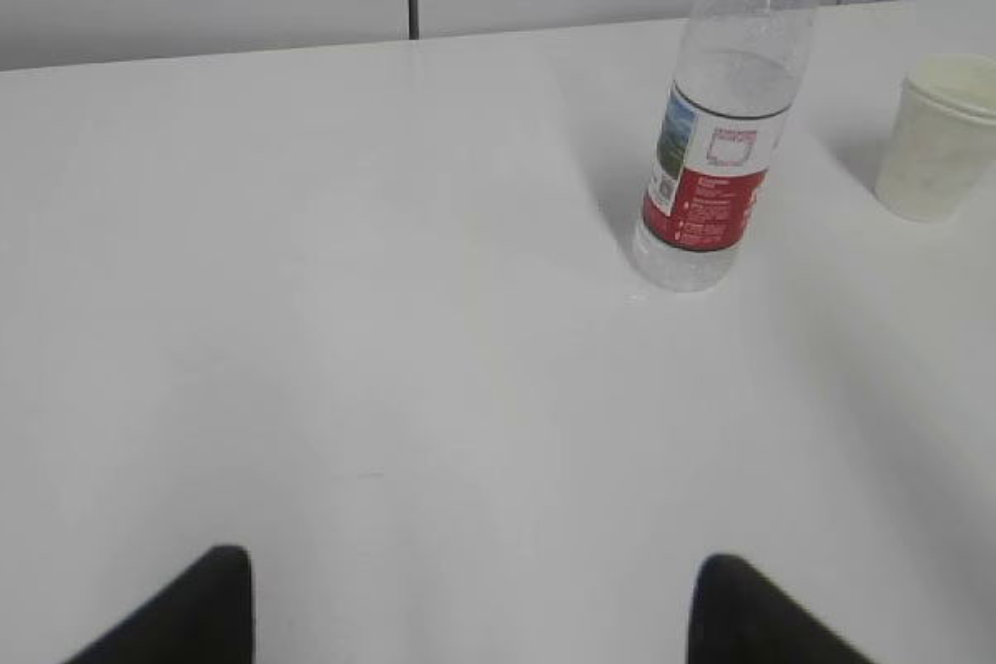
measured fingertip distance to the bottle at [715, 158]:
37.7 cm
